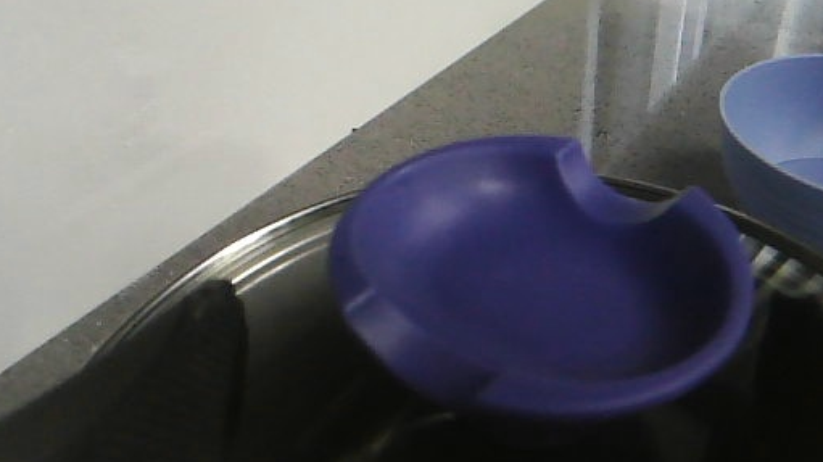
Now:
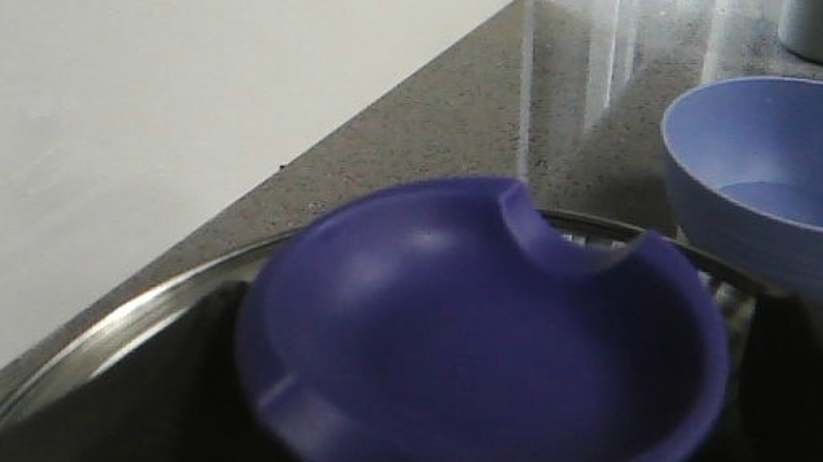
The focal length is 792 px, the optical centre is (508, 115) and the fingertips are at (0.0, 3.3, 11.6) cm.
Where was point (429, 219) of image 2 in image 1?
[493, 171]
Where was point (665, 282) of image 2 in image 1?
[701, 233]
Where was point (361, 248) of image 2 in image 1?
[433, 192]
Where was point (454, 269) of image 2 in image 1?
[516, 214]
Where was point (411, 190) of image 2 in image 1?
[476, 146]
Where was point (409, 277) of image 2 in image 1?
[475, 218]
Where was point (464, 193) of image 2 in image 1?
[524, 150]
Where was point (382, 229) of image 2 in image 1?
[451, 178]
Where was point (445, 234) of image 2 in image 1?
[508, 184]
